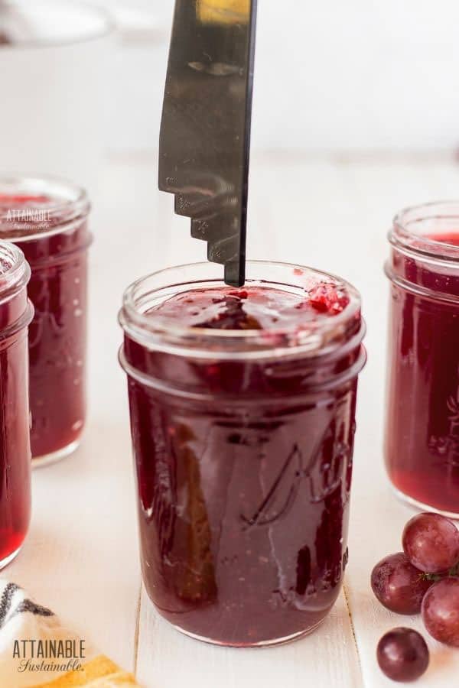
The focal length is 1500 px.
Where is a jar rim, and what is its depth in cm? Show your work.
Pixel: (233, 339)
Endpoints: (118, 316), (359, 320)
Size in pixels = √((359 - 118)² + (320 - 316)²) = 241 px
Real size ≈ 6.8 cm
Distance from the camera = focal length × real size / size in pixels = 1500 × 6.8 / 241 = 42.3 cm
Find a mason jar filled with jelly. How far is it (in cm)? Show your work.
Pixel: (242, 446)
Endpoints: (245, 644), (249, 262)
Size in pixels = √((249 - 245)² + (644 - 262)²) = 382 px
Real size ≈ 11.1 cm
Distance from the camera = focal length × real size / size in pixels = 1500 × 11.1 / 382 = 43.6 cm
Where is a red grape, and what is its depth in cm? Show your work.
Pixel: (398, 584)
Endpoints: (382, 559), (418, 612)
Size in pixels = √((418 - 382)² + (612 - 559)²) = 64 px
Real size ≈ 2.0 cm
Distance from the camera = focal length × real size / size in pixels = 1500 × 2.0 / 64 = 46.9 cm
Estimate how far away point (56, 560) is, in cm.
49.8
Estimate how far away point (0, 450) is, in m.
0.473
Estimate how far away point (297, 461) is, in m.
0.431
